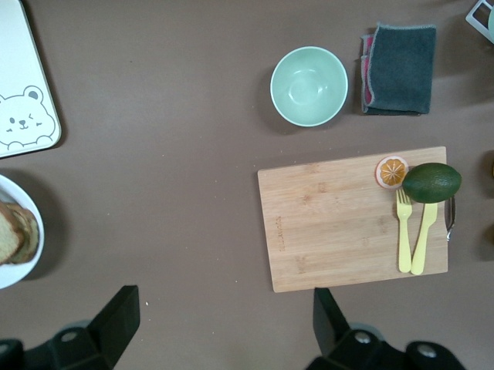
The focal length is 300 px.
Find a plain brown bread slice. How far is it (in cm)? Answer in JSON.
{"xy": [11, 230], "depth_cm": 52.6}
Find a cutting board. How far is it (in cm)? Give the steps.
Pixel: (332, 220)
Edges: (351, 158), (367, 281)
Apparent size = √((367 − 351)² + (281 − 158)²) = 124 px
Actual size ≈ 23.7 cm
Depth = focal length × actual size / apparent size = 300 × 23.7 / 124 = 57.3 cm
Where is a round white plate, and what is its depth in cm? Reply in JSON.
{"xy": [11, 192], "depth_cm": 54.4}
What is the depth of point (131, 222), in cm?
56.9
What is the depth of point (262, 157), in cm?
53.9
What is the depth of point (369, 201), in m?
0.533
